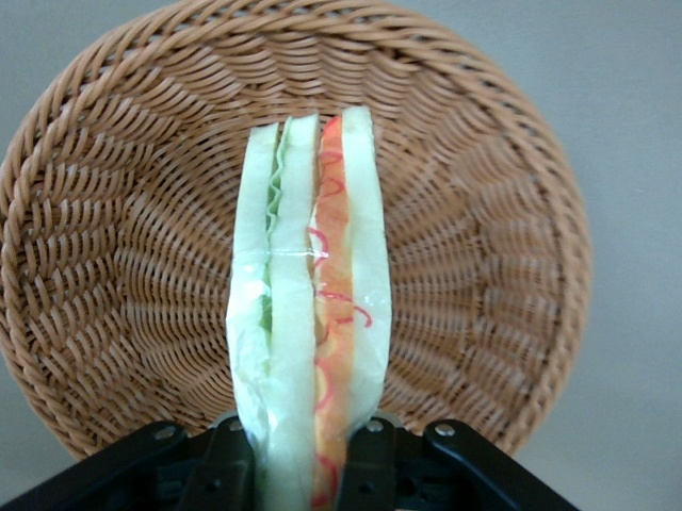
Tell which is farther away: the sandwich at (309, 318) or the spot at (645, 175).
Of the sandwich at (309, 318) and the spot at (645, 175), the one farther from the camera is the spot at (645, 175).
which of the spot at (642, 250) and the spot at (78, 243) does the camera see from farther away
Of the spot at (642, 250) and the spot at (78, 243), the one with the larger depth is the spot at (642, 250).
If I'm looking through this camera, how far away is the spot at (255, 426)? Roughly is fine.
The camera is separated from the spot at (255, 426) by 11 centimeters.
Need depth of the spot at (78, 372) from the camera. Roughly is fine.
The estimated depth of the spot at (78, 372) from the camera is 23 centimeters.
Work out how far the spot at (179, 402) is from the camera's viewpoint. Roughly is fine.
By my estimate, the spot at (179, 402) is 27 centimeters from the camera.
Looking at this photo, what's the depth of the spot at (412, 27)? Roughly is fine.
From where the picture was taken, the spot at (412, 27) is about 17 centimeters away.
